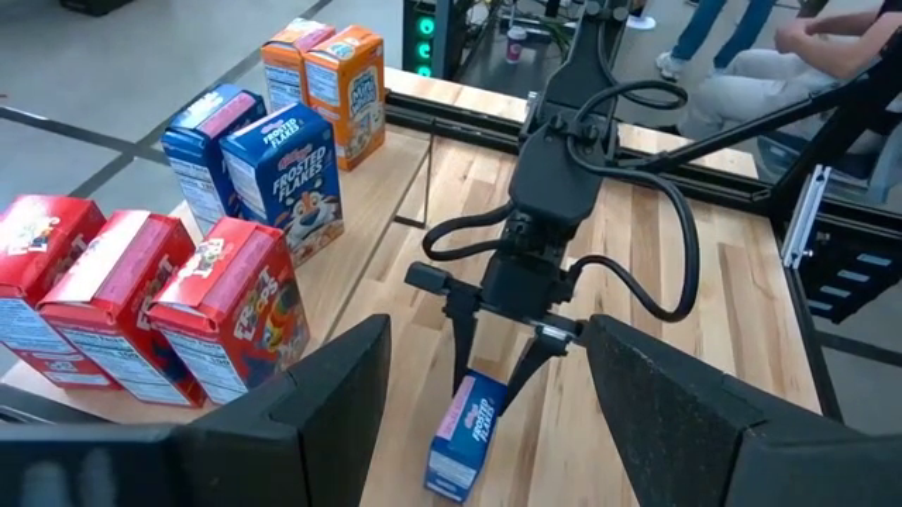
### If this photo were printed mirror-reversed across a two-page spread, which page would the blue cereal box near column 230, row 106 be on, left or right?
right

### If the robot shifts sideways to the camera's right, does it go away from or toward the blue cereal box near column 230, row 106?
away from

